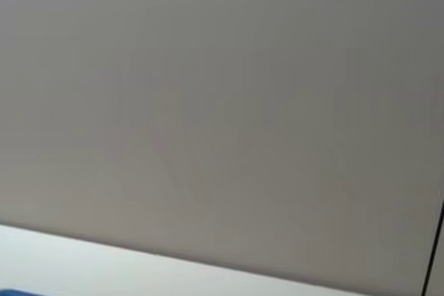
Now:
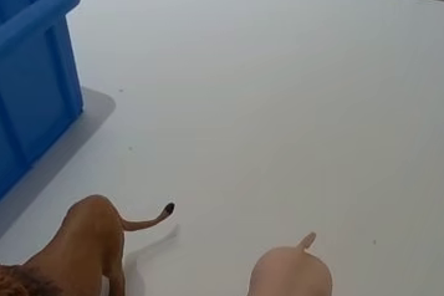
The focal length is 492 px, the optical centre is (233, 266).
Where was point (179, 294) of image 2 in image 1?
out of view
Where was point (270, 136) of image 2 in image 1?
out of view
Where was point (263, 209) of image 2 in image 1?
out of view
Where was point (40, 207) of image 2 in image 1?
out of view
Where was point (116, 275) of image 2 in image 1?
out of view
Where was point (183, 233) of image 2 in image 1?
out of view
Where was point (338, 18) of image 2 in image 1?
out of view
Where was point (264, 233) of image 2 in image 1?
out of view
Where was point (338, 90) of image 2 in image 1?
out of view
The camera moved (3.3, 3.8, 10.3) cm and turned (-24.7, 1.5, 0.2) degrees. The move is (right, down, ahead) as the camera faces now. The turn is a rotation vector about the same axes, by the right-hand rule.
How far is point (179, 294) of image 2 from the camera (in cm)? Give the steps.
In image 1: out of view, so can't triangulate
Estimated depth: about 21.3 cm
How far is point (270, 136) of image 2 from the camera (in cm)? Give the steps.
In image 1: out of view, so can't triangulate
Estimated depth: about 28.2 cm
